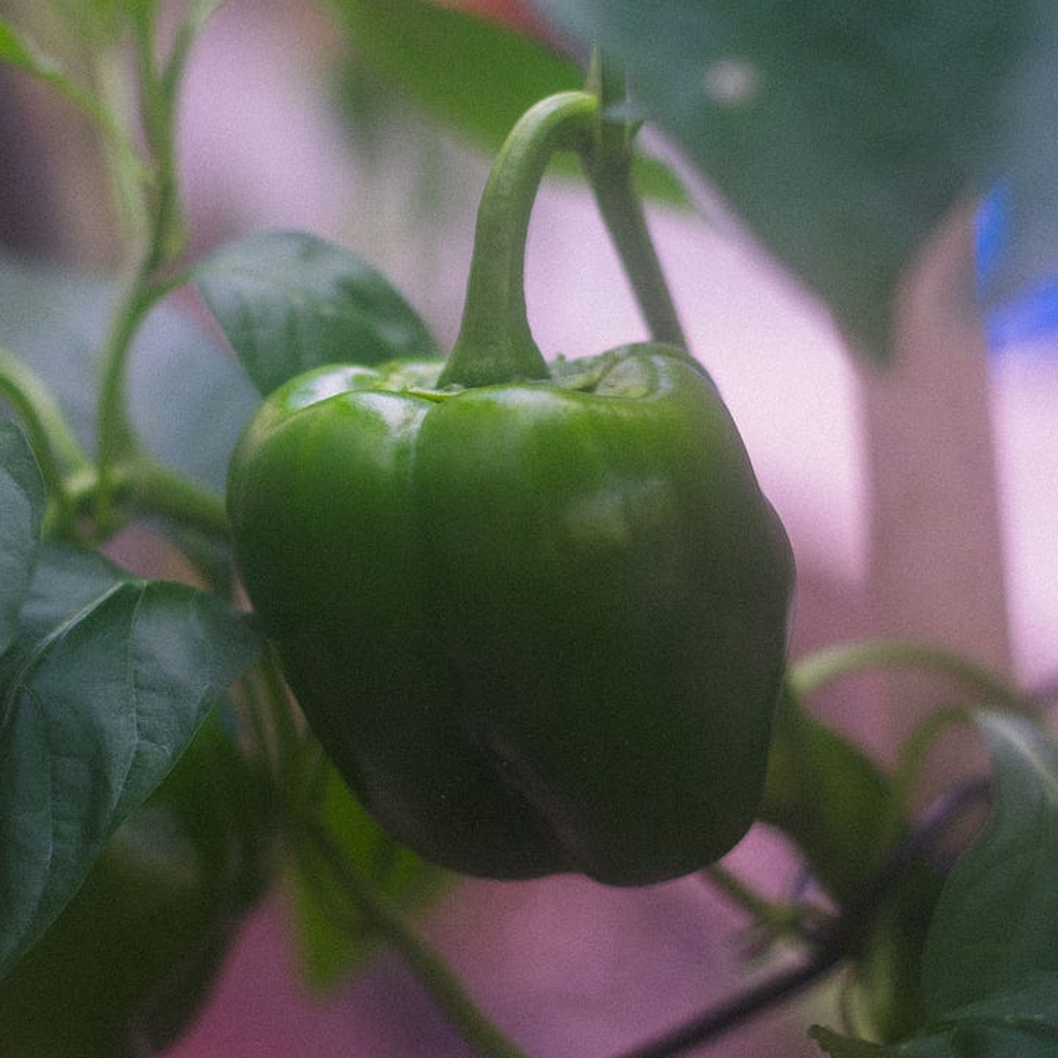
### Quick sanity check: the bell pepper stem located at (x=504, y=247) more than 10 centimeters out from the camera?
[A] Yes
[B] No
A

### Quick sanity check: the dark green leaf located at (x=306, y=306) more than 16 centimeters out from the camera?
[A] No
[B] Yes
B

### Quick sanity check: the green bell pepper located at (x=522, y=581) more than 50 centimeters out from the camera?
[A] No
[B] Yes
A

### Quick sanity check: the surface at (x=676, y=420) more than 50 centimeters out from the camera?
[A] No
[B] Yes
A

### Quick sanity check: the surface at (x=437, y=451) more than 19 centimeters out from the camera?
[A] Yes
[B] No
A

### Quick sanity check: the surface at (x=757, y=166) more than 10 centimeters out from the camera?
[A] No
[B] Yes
B

